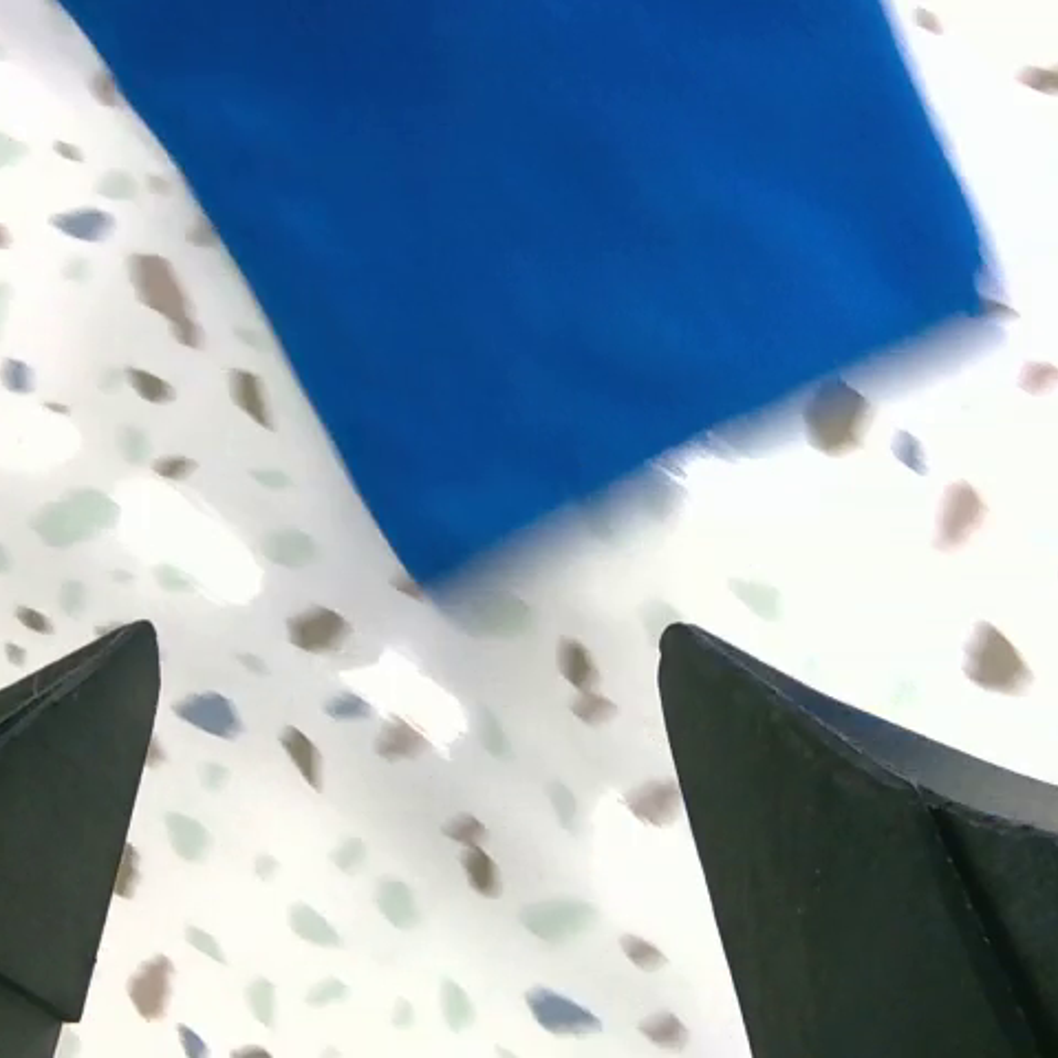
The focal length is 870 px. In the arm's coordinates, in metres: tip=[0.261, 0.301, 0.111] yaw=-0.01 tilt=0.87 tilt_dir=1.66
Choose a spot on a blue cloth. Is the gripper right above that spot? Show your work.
Blue cloth: pixel (541, 236)
Where the gripper would land: (449, 601)
Error right in the picture ≈ 0.025 m
Error up in the picture ≈ 0.099 m
Picture right, in the arm's axes = (cos(yaw), sin(yaw)) = (cos(-0.01), sin(-0.01)) = (1.000, -0.010)
Picture up, in the arm's axes = (-sin(yaw), cos(yaw)) = (0.010, 1.000)
Move = error right · picture right + error up · picture up = 0.025 · (1.000, -0.010) + 0.099 · (0.010, 1.000) = (0.026, 0.099) m
Target = tip + move = (0.261, 0.301) + (0.026, 0.099) = (0.287, 0.400) m
Length of the move = √(0.026² + 0.099²) = 0.102 m
Lined up (within 0.02 m)? 0.102 ≥ 0.02, so no
